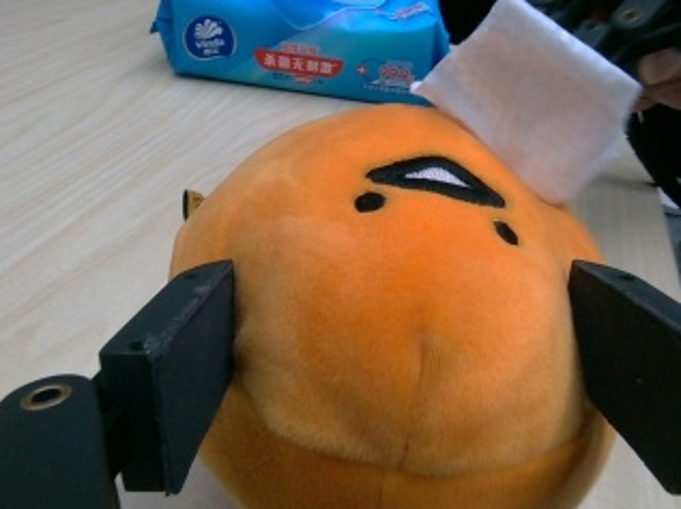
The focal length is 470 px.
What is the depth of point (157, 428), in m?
0.061
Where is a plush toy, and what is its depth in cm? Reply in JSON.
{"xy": [407, 409], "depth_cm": 7.1}
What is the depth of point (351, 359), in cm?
7.4
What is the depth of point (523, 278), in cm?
8.3
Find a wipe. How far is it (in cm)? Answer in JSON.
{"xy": [527, 86], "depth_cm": 11.7}
